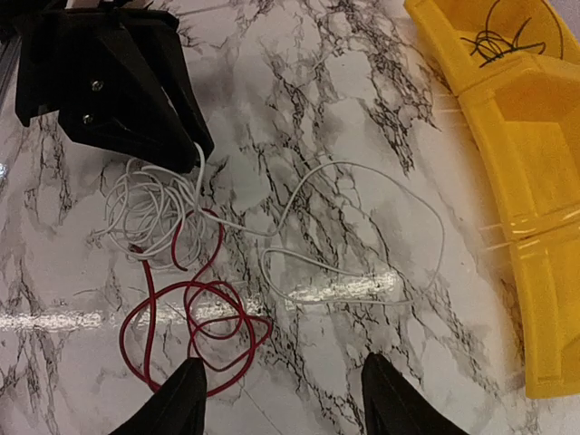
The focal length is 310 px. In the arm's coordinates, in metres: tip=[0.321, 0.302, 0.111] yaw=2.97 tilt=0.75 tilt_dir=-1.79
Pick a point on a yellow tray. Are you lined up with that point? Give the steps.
Yellow tray: pixel (446, 22)
Where the gripper would land if lowered straight down: (277, 341)
Offset right in the image ≈ 0.148 m
Offset up in the image ≈ 0.246 m
Image right, in the arm's axes = (cos(yaw), sin(yaw)) = (cos(2.97), sin(2.97)) = (-0.985, 0.171)
Image up, in the arm's axes = (-sin(yaw), cos(yaw)) = (-0.171, -0.985)
Move = offset right × image right + offset up × image up = 0.148 × (-0.985, 0.171) + 0.246 × (-0.171, -0.985) = (-0.188, -0.217) m
New position = tip + move = (0.321, 0.302) + (-0.188, -0.217) = (0.133, 0.085) m
Length of the move = √((-0.188)² + (-0.217)²) = 0.287 m
Lined up (within 0.02 m)? 0.287 ≥ 0.02, so no
